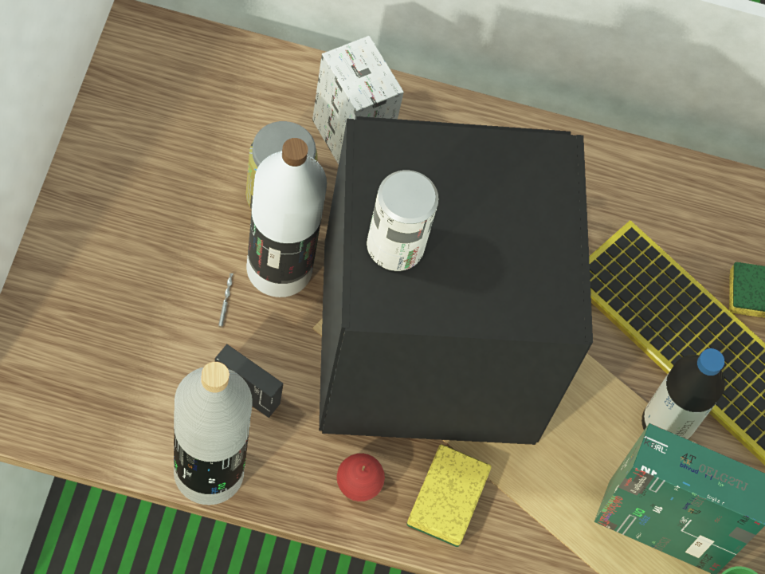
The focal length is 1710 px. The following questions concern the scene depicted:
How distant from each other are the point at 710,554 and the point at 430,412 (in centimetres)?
38.7

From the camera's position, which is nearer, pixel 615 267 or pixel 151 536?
pixel 615 267

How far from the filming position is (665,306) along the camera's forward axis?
230.9cm

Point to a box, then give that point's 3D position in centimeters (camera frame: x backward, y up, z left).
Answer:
[353, 90], at (-222.2, 25.5, 3.8)

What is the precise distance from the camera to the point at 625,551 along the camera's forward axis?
2.161 m

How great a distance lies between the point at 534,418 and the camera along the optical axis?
83.80 inches

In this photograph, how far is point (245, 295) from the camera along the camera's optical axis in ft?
7.418

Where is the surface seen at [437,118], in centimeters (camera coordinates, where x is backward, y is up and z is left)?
(-241.6, 23.8, -7.7)

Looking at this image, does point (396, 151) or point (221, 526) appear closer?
point (396, 151)

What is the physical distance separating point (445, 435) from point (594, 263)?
0.333 m

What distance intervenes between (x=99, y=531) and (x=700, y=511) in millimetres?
1312

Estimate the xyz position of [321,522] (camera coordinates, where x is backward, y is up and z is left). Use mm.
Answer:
(-2136, -294, 76)

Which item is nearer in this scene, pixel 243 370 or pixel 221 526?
pixel 243 370

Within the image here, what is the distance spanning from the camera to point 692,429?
2.181 m

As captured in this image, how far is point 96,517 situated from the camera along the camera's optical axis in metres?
2.998

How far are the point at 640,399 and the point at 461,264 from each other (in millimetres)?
428

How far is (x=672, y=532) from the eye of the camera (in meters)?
2.104

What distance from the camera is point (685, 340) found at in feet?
7.501
